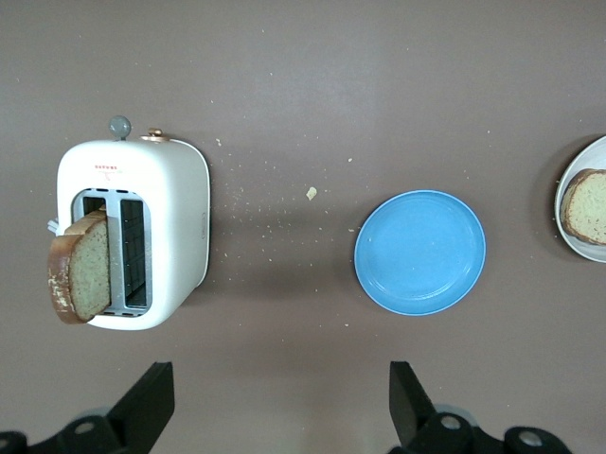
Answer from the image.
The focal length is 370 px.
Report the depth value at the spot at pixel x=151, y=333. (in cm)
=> 61 cm
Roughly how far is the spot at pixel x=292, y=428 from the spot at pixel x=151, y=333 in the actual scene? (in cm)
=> 30 cm
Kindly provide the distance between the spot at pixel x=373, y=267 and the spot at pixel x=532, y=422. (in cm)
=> 42 cm
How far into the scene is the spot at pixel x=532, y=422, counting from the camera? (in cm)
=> 65 cm
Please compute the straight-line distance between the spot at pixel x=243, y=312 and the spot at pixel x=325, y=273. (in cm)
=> 15 cm
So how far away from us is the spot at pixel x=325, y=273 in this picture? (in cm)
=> 58 cm
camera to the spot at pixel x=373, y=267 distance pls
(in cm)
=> 57 cm
